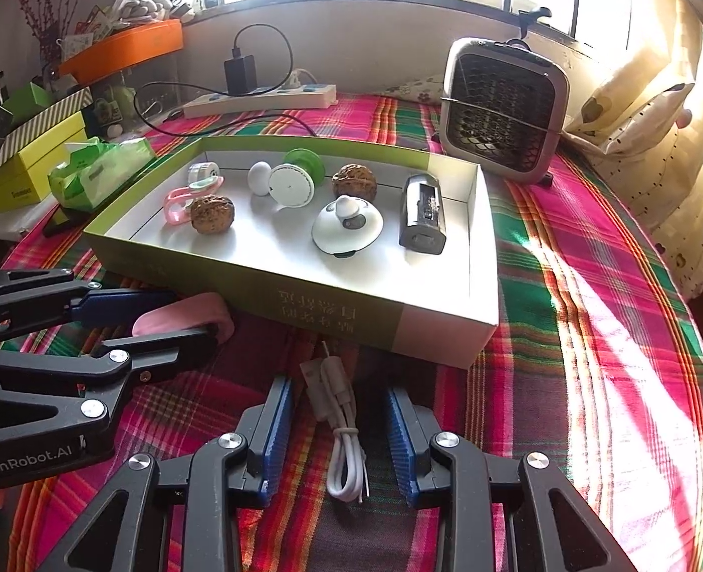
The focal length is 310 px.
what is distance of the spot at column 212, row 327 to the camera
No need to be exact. 13 centimeters
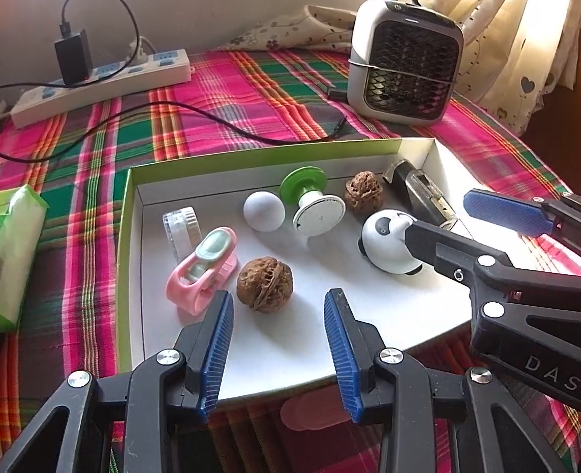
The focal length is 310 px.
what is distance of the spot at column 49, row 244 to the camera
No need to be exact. 17 centimeters
